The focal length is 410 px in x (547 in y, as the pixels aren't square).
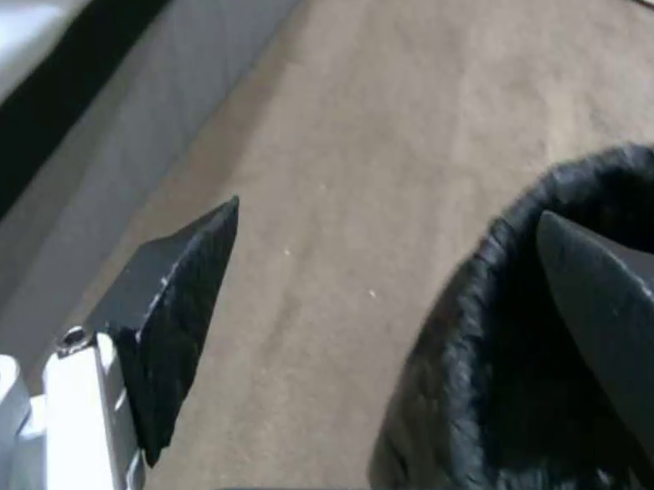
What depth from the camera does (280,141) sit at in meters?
0.64

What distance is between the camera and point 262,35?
71.2cm

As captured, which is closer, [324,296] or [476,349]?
[476,349]

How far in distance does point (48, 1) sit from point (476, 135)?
53.2cm

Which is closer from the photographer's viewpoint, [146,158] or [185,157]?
[146,158]

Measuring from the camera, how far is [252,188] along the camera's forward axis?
1.981 feet

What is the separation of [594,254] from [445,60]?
0.65 m

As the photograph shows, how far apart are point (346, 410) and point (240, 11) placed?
0.47 m

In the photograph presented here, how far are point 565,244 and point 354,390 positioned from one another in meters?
0.37

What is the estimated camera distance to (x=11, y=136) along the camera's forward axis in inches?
12.70

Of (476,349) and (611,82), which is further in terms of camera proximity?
(611,82)

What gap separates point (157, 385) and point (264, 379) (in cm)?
39.5

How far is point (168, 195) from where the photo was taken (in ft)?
1.98

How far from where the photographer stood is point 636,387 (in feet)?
0.29

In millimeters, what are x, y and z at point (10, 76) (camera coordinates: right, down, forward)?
(-206, -83, 274)

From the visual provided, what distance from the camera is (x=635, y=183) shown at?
0.23 metres

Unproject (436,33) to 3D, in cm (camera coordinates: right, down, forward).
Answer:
(20.3, -29.4, 72.9)

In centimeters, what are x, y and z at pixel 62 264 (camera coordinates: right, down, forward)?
(-28.7, 1.6, 46.0)

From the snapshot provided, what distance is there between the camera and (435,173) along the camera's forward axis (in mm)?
585

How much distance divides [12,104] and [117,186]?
195 millimetres

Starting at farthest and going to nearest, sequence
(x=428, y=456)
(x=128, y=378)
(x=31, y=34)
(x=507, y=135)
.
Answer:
1. (x=507, y=135)
2. (x=31, y=34)
3. (x=428, y=456)
4. (x=128, y=378)

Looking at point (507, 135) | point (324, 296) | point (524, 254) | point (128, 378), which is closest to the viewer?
point (128, 378)

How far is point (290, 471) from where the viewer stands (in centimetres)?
43.2
